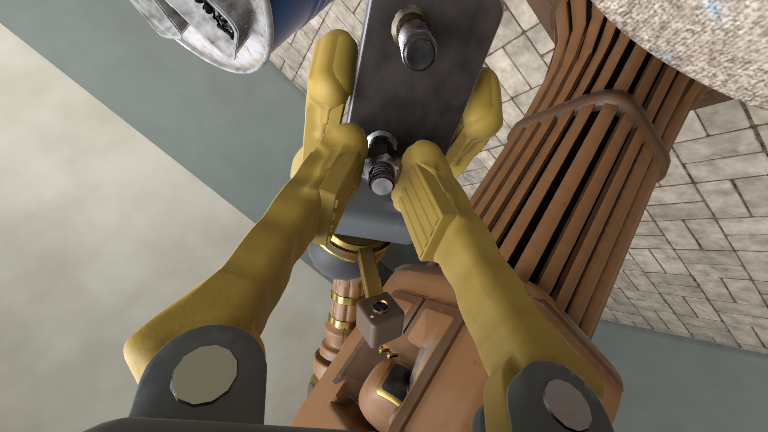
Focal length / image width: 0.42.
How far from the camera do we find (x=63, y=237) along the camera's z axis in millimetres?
1832

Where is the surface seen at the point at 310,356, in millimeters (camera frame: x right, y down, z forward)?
(-525, 1004, 2402)

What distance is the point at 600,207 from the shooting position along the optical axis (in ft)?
1.680

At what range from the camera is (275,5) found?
0.525m

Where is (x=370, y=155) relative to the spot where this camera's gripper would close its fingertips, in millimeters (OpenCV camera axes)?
(-4, -2, -10)

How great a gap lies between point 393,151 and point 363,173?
0.047 ft

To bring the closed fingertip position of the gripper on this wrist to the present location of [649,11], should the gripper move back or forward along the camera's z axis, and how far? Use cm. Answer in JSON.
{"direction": "forward", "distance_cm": 10.4}

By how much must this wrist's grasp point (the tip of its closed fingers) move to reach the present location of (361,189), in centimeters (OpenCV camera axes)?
(-1.3, 0.3, 8.6)

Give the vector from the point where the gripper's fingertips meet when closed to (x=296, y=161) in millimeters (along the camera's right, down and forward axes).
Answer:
(-49, -11, 59)

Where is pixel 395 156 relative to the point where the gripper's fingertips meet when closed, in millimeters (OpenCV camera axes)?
(6, -2, -8)

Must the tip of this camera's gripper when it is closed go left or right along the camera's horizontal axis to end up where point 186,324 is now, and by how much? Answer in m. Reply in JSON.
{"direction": "left", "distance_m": 0.034}

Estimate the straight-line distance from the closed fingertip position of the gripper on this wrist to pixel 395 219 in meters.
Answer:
0.087

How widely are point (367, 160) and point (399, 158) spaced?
13mm

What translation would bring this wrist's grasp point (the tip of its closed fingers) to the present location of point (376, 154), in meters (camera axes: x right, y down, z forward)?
(-0.001, -0.002, -0.011)

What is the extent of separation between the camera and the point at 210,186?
2168 millimetres

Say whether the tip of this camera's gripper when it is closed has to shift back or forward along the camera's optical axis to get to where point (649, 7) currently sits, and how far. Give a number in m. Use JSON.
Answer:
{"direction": "forward", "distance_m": 0.102}

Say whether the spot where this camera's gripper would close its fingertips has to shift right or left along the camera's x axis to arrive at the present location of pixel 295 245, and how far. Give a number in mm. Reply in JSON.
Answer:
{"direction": "left", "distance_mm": 22}

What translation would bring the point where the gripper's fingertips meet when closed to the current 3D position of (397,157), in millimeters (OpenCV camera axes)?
(7, -2, -7)

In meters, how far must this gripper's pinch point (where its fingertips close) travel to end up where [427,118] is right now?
0.027
